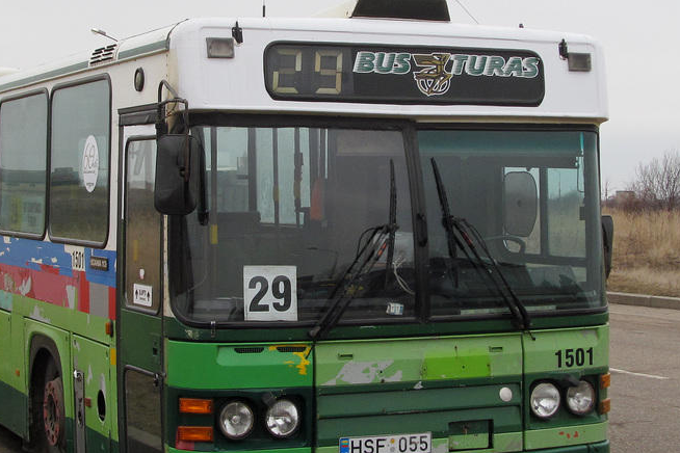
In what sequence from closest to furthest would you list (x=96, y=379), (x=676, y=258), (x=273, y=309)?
(x=273, y=309)
(x=96, y=379)
(x=676, y=258)

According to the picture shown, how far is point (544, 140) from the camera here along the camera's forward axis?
615cm

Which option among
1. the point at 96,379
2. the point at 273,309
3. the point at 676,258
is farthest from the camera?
the point at 676,258

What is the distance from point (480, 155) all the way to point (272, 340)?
4.87 feet

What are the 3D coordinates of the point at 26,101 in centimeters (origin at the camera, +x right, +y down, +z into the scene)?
(-228, -91, 813)

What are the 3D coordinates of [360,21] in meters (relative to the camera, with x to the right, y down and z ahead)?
(0.11, -1.07, 5.89)

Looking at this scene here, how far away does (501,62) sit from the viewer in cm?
606

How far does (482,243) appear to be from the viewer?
5824mm

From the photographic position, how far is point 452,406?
18.9 feet

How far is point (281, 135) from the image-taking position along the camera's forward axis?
219 inches

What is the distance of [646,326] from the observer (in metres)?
17.4

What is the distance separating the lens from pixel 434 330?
5685mm

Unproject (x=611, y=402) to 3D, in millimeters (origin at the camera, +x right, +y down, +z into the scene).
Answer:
(2449, 1585, 10389)

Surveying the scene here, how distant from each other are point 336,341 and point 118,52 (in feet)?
7.19

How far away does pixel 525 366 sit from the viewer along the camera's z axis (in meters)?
5.89

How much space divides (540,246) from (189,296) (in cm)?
189

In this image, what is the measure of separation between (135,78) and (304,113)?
3.54 feet

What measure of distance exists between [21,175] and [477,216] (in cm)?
381

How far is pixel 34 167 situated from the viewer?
25.7 ft

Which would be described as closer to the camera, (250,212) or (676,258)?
(250,212)

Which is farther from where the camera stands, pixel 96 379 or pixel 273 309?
pixel 96 379

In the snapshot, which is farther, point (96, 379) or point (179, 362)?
point (96, 379)

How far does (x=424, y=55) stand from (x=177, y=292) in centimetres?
179
